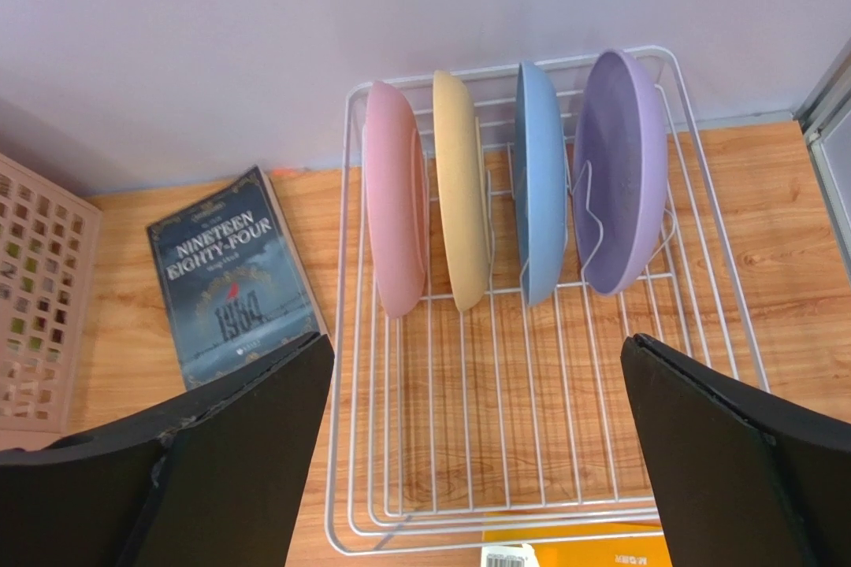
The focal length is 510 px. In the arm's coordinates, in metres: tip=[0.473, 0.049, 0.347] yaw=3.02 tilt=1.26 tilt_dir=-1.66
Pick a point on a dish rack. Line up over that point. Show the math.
Dish rack: at (483, 446)
Going straight down, the gripper lands at: (512, 434)
Gap right in the image ≈ -0.027 m
Gap up in the image ≈ -0.010 m
Image right, in the arm's axes = (cos(yaw), sin(yaw)) = (cos(3.02), sin(3.02)) = (-0.993, 0.121)
Image up, in the arm's axes = (-sin(yaw), cos(yaw)) = (-0.121, -0.993)
Move = gap right · image right + gap up · image up = -0.027 · (-0.993, 0.121) + (-0.010) · (-0.121, -0.993) = (0.028, 0.007) m
Target = tip + move = (0.473, 0.049) + (0.028, 0.007) = (0.501, 0.056) m
Length of the move = √(0.028² + 0.007²) = 0.029 m
Lined up already (within 0.02 m)? 0.029 ≥ 0.02, so no
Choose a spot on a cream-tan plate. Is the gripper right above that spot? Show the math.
Cream-tan plate: at (455, 120)
Going straight down, the gripper lands at: (512, 434)
Gap right in the image ≈ -0.027 m
Gap up in the image ≈ 0.190 m
Image right, in the arm's axes = (cos(yaw), sin(yaw)) = (cos(3.02), sin(3.02)) = (-0.993, 0.121)
Image up, in the arm's axes = (-sin(yaw), cos(yaw)) = (-0.121, -0.993)
Move = gap right · image right + gap up · image up = -0.027 · (-0.993, 0.121) + 0.190 · (-0.121, -0.993) = (0.004, -0.192) m
Target = tip + move = (0.473, 0.049) + (0.004, -0.192) = (0.477, -0.143) m
Length of the move = √(0.004² + (-0.192)²) = 0.192 m
Lined up (within 0.02 m)? 0.192 ≥ 0.02, so no
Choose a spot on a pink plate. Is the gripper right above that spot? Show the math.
Pink plate: at (392, 154)
Going straight down, the gripper lands at: (512, 434)
Gap right in the image ≈ -0.072 m
Gap up in the image ≈ 0.171 m
Image right, in the arm's axes = (cos(yaw), sin(yaw)) = (cos(3.02), sin(3.02)) = (-0.993, 0.121)
Image up, in the arm's axes = (-sin(yaw), cos(yaw)) = (-0.121, -0.993)
Move = gap right · image right + gap up · image up = -0.072 · (-0.993, 0.121) + 0.171 · (-0.121, -0.993) = (0.051, -0.179) m
Target = tip + move = (0.473, 0.049) + (0.051, -0.179) = (0.524, -0.130) m
Length of the move = √(0.051² + (-0.179)²) = 0.186 m
Lined up (within 0.02 m)? 0.186 ≥ 0.02, so no
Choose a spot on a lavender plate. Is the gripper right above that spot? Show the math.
Lavender plate: at (619, 158)
Going straight down, the gripper lands at: (512, 434)
Gap right in the image ≈ 0.093 m
Gap up in the image ≈ 0.195 m
Image right, in the arm's axes = (cos(yaw), sin(yaw)) = (cos(3.02), sin(3.02)) = (-0.993, 0.121)
Image up, in the arm's axes = (-sin(yaw), cos(yaw)) = (-0.121, -0.993)
Move = gap right · image right + gap up · image up = 0.093 · (-0.993, 0.121) + 0.195 · (-0.121, -0.993) = (-0.116, -0.182) m
Target = tip + move = (0.473, 0.049) + (-0.116, -0.182) = (0.357, -0.133) m
Length of the move = √((-0.116)² + (-0.182)²) = 0.216 m
Lined up (within 0.02 m)? 0.216 ≥ 0.02, so no
